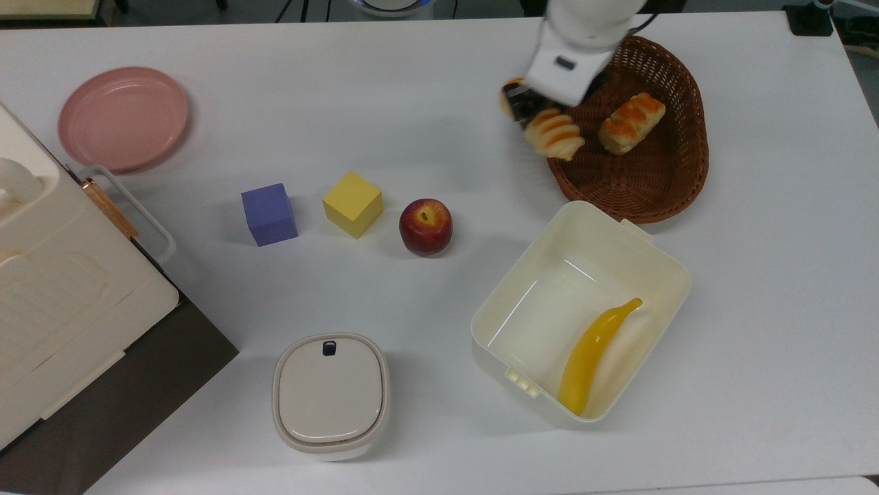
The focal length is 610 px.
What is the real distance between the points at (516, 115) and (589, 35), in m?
0.186
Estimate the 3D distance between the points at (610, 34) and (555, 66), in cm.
6.1
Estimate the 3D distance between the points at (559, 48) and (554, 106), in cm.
21.1
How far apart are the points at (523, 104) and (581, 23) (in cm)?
20.1
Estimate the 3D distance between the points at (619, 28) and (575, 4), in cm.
5.5
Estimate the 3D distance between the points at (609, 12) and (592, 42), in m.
0.047
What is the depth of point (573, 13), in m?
0.610
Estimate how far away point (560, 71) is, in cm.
64.1
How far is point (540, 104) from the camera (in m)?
0.780
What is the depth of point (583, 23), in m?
0.610
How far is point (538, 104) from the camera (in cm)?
78.3
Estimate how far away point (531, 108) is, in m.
0.799
